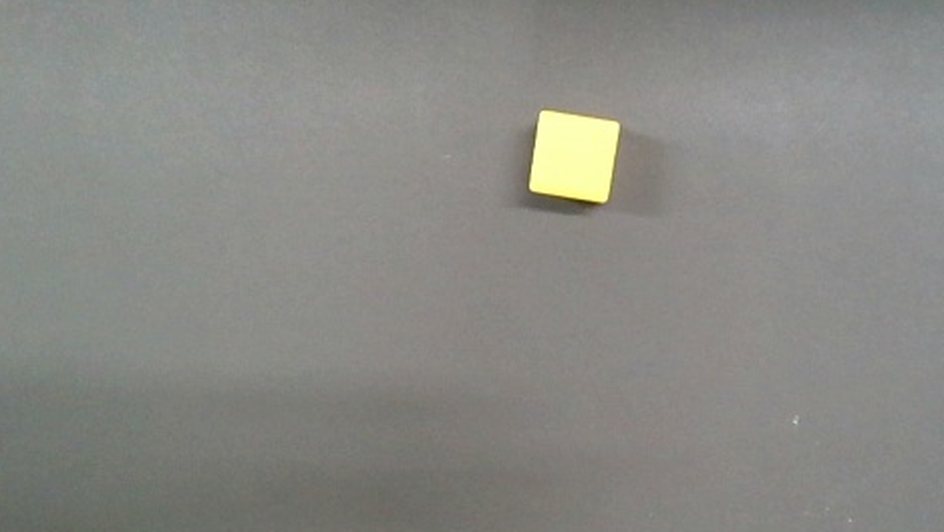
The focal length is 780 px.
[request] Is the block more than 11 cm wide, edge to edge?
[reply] no
